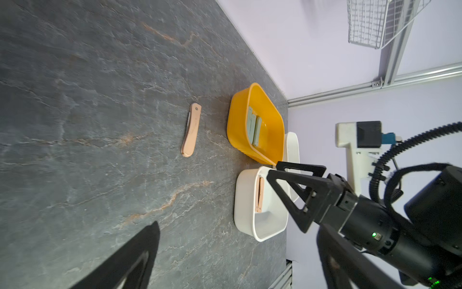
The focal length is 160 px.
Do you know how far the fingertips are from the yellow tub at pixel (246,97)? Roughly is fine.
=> 31 centimeters
